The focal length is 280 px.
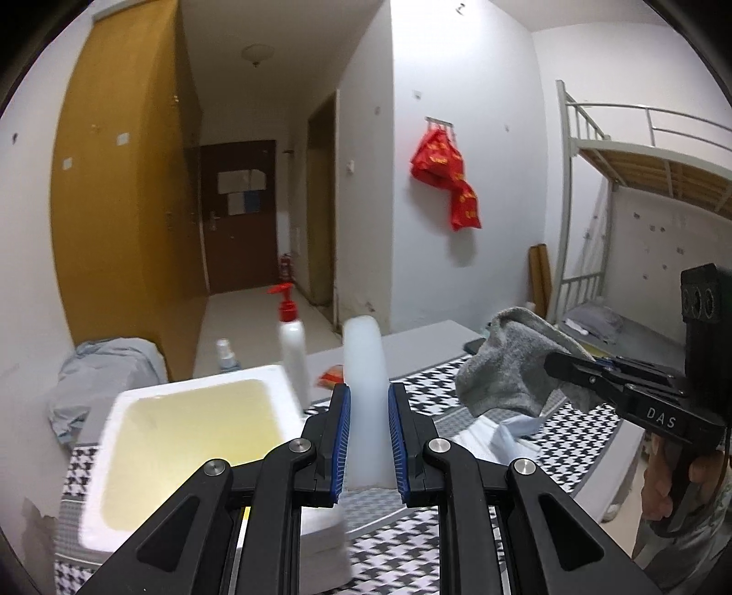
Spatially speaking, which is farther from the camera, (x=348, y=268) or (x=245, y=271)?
(x=245, y=271)

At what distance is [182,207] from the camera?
6.486 ft

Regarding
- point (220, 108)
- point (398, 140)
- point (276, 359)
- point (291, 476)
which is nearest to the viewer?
point (291, 476)

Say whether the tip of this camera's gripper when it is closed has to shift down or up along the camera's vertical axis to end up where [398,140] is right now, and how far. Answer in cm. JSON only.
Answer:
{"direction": "up", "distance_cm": 96.3}

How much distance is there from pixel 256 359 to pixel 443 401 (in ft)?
6.044

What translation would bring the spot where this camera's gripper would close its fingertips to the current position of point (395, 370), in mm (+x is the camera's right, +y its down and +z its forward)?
(54, 66, 416)

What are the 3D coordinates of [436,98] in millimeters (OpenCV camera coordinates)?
(395, -1278, 1233)

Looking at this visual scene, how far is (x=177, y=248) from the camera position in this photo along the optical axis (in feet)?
5.832

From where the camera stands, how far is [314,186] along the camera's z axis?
257.6cm

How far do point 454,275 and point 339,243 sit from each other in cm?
91.4

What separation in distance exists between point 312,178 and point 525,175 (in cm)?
197.8

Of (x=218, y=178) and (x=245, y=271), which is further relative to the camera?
(x=245, y=271)

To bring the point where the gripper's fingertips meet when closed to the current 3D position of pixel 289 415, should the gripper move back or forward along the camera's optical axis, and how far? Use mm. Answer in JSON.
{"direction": "forward", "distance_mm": 66}

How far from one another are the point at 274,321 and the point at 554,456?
2.642 m

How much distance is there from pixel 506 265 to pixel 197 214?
3.429m

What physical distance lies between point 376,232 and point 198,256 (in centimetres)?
242.6

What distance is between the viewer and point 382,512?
0.266 m

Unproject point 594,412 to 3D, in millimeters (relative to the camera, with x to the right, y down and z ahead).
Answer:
(421, 174, 376)

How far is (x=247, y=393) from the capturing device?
9.38 inches

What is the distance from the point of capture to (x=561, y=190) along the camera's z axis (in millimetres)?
1811

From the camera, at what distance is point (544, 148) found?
1763 mm

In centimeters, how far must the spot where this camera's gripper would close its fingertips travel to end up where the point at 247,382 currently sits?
15.4

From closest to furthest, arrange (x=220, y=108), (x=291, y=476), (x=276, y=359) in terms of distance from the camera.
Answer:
(x=291, y=476)
(x=276, y=359)
(x=220, y=108)

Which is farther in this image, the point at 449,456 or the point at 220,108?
the point at 220,108

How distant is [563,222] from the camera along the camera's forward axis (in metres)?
1.114

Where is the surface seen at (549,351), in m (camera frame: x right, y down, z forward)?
(0.128, 0.023, 0.168)

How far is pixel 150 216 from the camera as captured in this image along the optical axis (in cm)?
109.4
